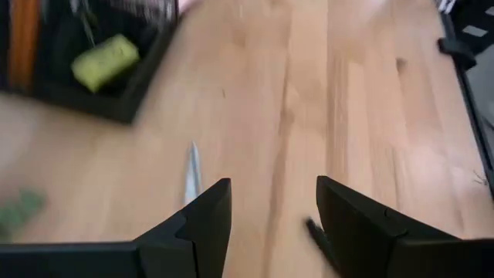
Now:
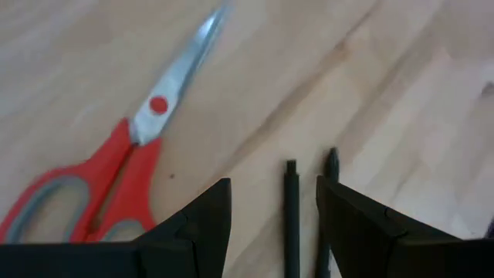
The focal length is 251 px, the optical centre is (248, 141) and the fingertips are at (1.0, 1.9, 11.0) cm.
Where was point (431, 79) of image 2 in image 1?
[358, 85]
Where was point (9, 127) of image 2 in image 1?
out of view
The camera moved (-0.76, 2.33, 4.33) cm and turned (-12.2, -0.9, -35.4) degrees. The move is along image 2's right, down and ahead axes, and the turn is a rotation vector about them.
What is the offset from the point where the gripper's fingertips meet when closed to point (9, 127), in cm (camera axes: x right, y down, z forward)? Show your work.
Same point in image 1: out of view, so can't triangulate
Depth ≈ 11.7 cm
Right of the camera ≈ -11.3 cm
Down from the camera ≈ -0.6 cm
From the fingertips = (right, down, depth) - fingertips = (-11.3, -0.6, 11.7) - (1.0, 1.9, 11.0) = (-12.3, -2.5, 0.7) cm
Between the fingers? no
